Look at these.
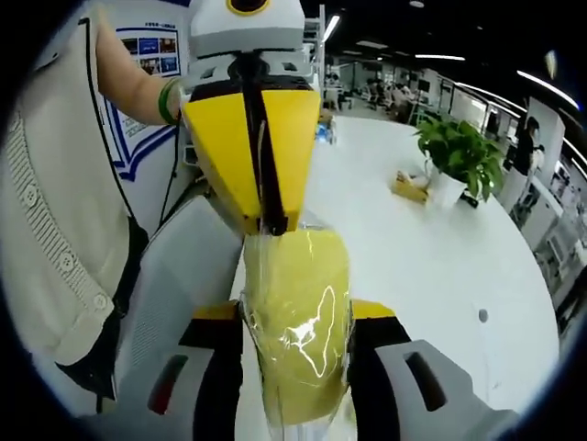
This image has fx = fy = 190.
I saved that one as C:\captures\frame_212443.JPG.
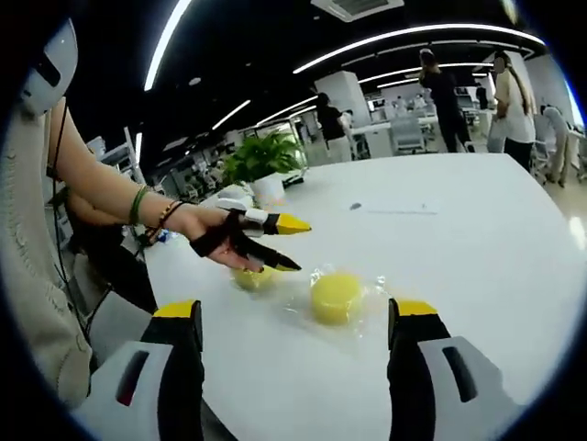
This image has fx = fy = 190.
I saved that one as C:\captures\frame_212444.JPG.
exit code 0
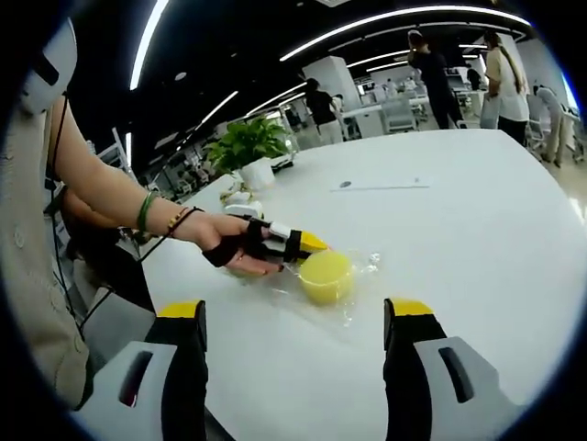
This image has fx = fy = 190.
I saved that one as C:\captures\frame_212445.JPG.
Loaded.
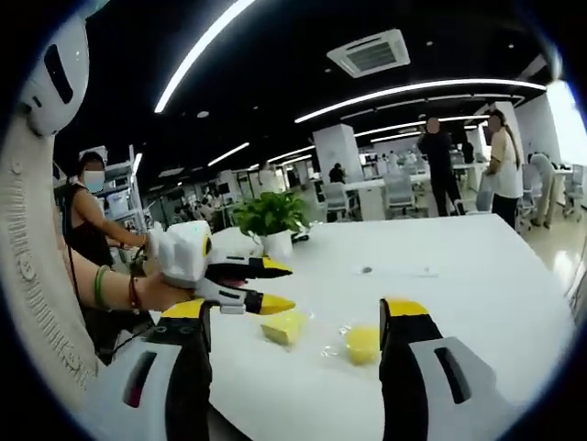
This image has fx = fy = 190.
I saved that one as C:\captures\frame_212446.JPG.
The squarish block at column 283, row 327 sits 1.3 feet from the camera.
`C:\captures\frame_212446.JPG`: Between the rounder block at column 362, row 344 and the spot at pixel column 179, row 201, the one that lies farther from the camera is the spot at pixel column 179, row 201.
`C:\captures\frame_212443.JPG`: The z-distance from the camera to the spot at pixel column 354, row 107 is 15.9 feet.
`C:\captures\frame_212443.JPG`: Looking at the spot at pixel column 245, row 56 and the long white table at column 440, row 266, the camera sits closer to the spot at pixel column 245, row 56.
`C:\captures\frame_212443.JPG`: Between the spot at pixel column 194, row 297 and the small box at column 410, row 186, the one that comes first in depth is the spot at pixel column 194, row 297.
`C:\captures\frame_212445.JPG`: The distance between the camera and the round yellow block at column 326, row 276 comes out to 0.8 feet.
